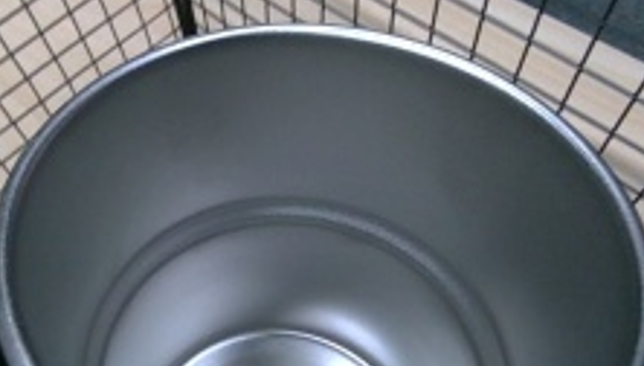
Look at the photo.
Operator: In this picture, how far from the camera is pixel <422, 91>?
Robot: approximately 91 millimetres
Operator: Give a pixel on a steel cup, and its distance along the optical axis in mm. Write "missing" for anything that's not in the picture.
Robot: <317, 300>, 127 millimetres
